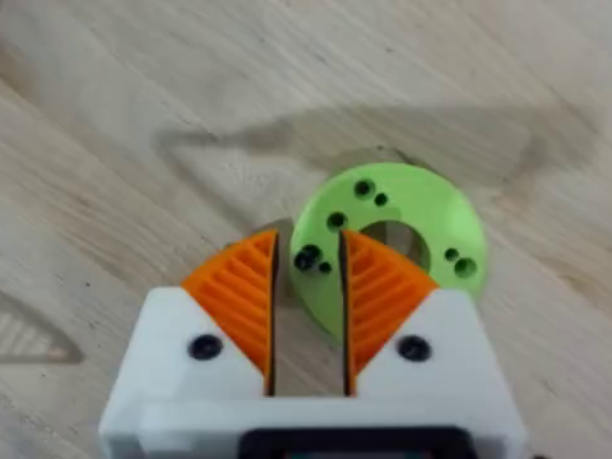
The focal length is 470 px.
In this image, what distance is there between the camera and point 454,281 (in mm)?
212

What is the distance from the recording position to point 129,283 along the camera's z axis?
0.237 meters

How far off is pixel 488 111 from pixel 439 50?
0.037 metres

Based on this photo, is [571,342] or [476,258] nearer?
[476,258]

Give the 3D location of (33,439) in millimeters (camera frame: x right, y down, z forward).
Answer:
(-147, 113, 250)

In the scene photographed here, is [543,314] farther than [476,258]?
Yes

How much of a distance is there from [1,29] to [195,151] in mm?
110

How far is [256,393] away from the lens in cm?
12.3

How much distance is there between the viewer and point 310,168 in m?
0.227

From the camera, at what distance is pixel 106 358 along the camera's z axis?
24.3 centimetres

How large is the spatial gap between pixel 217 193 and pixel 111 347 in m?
0.099

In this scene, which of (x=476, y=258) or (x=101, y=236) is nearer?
(x=476, y=258)

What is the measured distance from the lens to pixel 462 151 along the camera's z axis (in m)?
0.224

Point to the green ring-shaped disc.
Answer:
(394, 242)

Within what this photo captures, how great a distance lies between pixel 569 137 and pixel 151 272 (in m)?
0.214

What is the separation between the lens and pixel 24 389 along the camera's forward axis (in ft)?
0.807

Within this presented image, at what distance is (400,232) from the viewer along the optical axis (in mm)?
230

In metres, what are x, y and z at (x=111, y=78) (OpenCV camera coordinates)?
(-0.094, -0.073, 0.223)
